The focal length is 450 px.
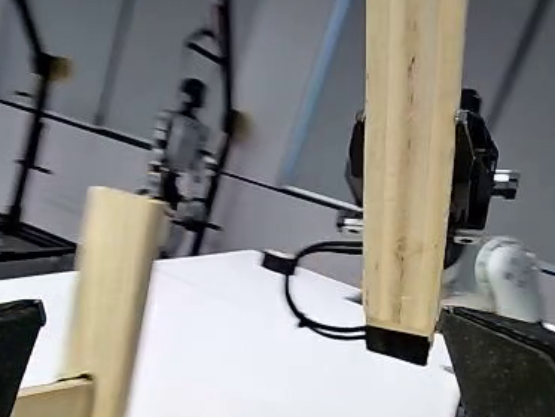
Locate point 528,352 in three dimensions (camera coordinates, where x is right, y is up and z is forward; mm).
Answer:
(38, -22, 68)

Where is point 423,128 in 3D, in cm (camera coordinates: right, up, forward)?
(5.8, 3.1, 19.2)

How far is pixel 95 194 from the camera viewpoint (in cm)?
21.8

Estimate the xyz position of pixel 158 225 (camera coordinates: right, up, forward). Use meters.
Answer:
(-0.057, -0.008, 0.214)

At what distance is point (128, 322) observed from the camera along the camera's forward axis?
20.9 centimetres

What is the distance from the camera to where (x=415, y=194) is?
0.197 metres

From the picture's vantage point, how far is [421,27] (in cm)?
18.8

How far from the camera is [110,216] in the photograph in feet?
0.701

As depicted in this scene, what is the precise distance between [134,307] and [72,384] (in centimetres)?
4.6

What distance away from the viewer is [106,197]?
0.215m

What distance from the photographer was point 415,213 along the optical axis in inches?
7.79

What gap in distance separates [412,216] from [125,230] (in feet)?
0.429

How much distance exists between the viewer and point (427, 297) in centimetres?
20.2

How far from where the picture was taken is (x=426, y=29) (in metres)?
0.188
